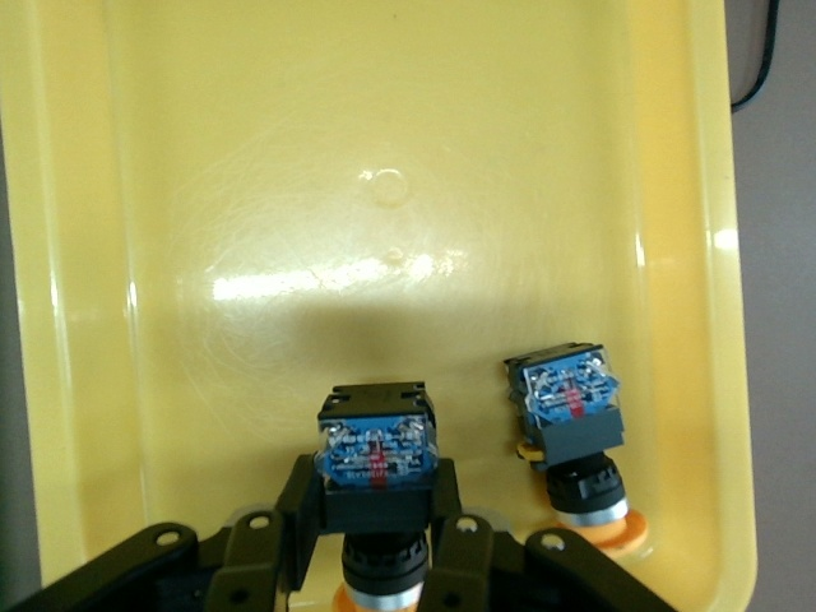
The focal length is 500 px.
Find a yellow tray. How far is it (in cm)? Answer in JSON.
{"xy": [384, 128], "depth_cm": 20.6}
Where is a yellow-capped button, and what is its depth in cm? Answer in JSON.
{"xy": [376, 466], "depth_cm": 15.2}
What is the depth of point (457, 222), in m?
0.209
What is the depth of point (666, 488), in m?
0.216
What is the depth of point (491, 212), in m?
0.211
